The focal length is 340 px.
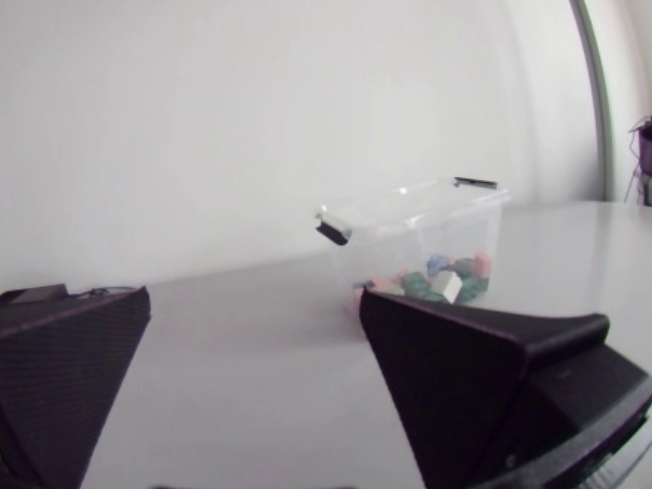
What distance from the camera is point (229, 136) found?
731 mm

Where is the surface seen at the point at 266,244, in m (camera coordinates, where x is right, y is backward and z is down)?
(-0.146, -0.825, 0.000)

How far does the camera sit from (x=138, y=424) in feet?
1.063

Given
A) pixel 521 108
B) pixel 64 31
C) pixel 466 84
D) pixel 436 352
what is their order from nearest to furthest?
1. pixel 436 352
2. pixel 64 31
3. pixel 466 84
4. pixel 521 108

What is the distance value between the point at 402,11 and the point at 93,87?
0.845 m

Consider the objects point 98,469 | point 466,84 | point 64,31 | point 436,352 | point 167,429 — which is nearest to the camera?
point 436,352

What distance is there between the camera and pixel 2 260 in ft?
2.101

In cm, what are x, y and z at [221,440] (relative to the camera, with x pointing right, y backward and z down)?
(-10.2, -31.1, 22.0)

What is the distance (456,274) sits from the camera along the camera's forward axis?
47.0cm

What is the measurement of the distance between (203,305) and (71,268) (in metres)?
0.433

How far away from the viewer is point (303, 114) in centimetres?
76.0

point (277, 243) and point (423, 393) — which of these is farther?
point (277, 243)

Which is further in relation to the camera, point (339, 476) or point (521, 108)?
point (521, 108)

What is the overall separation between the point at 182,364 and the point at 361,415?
0.280 meters

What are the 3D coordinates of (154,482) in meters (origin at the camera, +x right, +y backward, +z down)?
(-0.153, -0.244, 0.250)

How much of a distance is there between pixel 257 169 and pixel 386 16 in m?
0.543

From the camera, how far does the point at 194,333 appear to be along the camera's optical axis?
1.772 feet

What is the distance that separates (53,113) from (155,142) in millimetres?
308

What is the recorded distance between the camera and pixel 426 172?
88.2cm

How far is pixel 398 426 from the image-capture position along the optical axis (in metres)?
0.315

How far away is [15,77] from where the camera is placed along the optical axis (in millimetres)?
519

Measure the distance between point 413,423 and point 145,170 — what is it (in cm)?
79.9

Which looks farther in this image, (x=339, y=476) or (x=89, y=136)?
(x=89, y=136)
